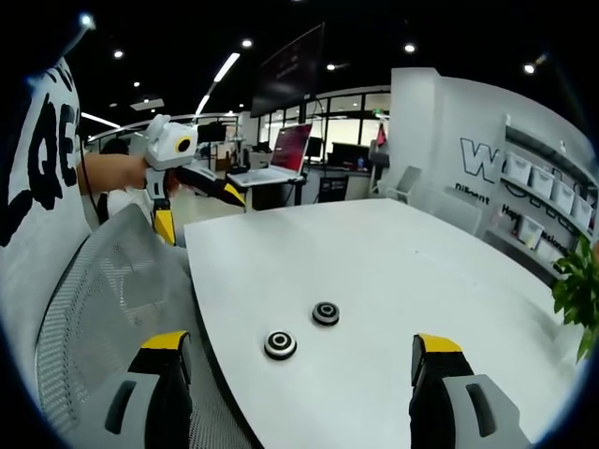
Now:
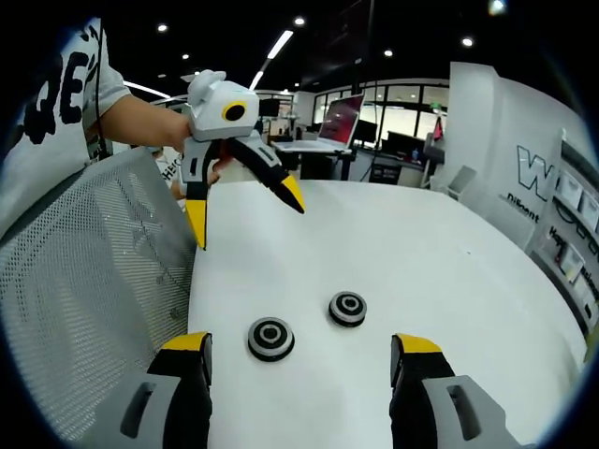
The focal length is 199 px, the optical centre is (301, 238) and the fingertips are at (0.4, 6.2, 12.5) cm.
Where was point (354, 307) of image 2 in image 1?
[330, 311]
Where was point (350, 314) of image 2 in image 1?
[328, 317]
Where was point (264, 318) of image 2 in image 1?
[273, 330]
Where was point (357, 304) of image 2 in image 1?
[331, 309]
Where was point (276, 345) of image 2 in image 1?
[285, 347]
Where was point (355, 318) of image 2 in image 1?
[332, 319]
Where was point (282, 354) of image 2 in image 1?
[289, 354]
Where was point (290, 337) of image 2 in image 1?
[293, 340]
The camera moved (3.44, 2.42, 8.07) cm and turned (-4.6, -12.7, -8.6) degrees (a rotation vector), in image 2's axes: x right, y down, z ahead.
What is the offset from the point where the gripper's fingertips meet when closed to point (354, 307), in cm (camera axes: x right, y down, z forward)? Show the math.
Match in image 1: (330, 311)
Lens distortion: too large to triangulate
Depth: about 20.1 cm
Right of the camera: about 5.7 cm
Down from the camera: about 7.4 cm
From the fingertips = (right, down, depth) - fingertips = (5.7, 7.4, 20.1) - (0.4, 6.2, 12.5) = (5.3, 1.2, 7.6) cm
If I closed now, would that point be between the fingertips? no
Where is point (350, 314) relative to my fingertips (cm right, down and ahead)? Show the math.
Match in image 1: (328, 317)
Lens distortion: too large to triangulate
Depth: about 19.6 cm
Right of the camera: about 5.2 cm
Down from the camera: about 8.1 cm
From the fingertips = (right, down, depth) - fingertips = (5.2, 8.1, 19.6) - (0.4, 6.2, 12.5) = (4.8, 1.9, 7.1) cm
If I closed now, would that point be between the fingertips? no
